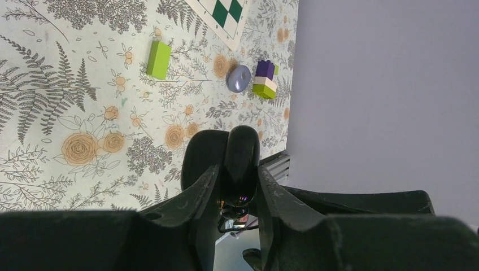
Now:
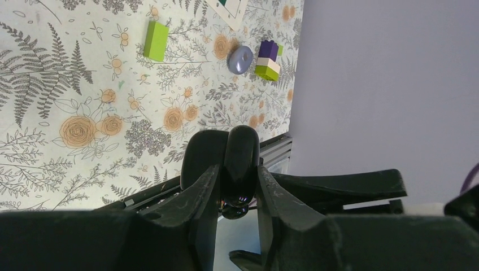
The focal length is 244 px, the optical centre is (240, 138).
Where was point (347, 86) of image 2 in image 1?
[342, 103]
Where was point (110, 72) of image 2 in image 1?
[114, 89]
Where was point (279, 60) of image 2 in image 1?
[275, 79]
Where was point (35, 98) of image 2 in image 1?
[39, 114]
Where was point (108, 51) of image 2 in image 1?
[113, 68]
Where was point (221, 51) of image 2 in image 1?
[220, 70]
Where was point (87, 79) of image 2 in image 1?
[91, 96]
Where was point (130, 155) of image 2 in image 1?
[131, 173]
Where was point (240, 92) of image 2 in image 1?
[239, 110]
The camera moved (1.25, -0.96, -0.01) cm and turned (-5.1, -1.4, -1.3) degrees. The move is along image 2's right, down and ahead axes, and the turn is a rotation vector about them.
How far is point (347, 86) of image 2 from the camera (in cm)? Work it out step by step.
Same point in image 1: (342, 103)
Lens distortion: small
With the camera's turn undone = (342, 103) rotated by (5.1, 1.4, 1.3) degrees = (352, 82)
Disparity in x = 352 - 347 = 5 px, too small to triangulate
Depth ≈ 72.3 cm
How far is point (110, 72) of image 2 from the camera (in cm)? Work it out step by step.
Same point in image 1: (114, 89)
Lens distortion: small
With the camera's turn undone = (114, 89) rotated by (5.1, 1.4, 1.3) degrees = (120, 64)
Disparity in x = 120 - 110 = 10 px
Pixels from centre = 120 - 240 = -120 px
Depth = (focal length × move right - pixels from centre × move ahead) / disparity = (244 × 1.25 - (-120) × (-0.01)) / 10 = (305 - 1.2) / 10 = 303.8 / 10 = 30.4 cm
